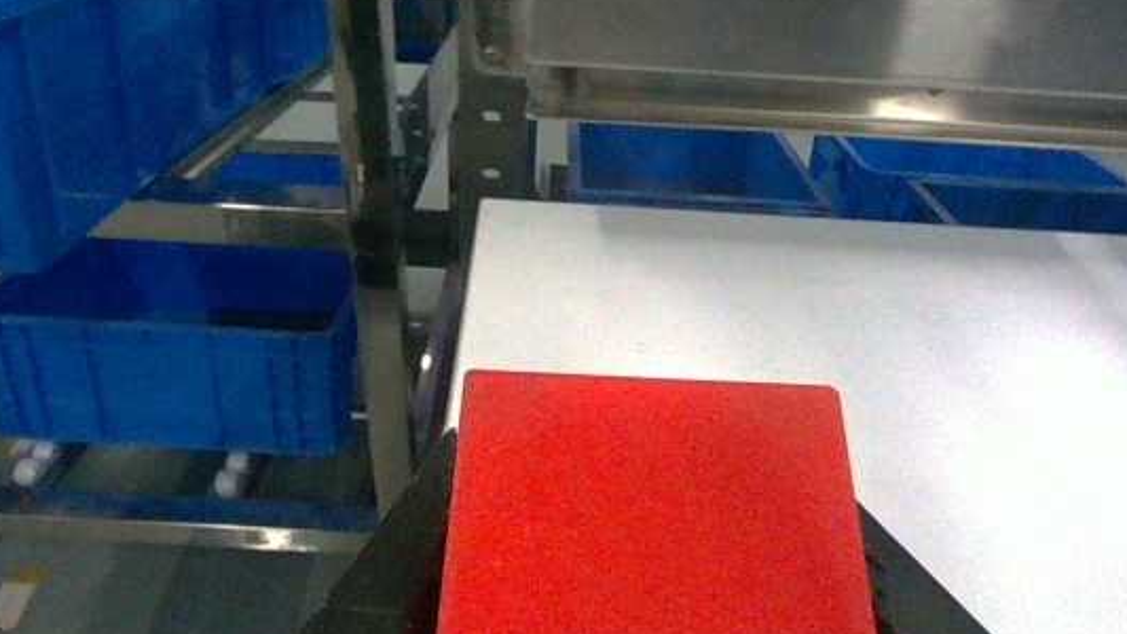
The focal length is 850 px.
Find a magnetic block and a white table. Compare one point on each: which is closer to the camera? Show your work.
Magnetic block: pixel (654, 571), depth ≈ 6.9 cm
White table: pixel (865, 320), depth ≈ 47.3 cm
Compare the depths: 6.9 < 47.3
Answer: magnetic block
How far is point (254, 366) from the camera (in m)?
0.927
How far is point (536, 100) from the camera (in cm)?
49.1
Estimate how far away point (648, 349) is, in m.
0.445
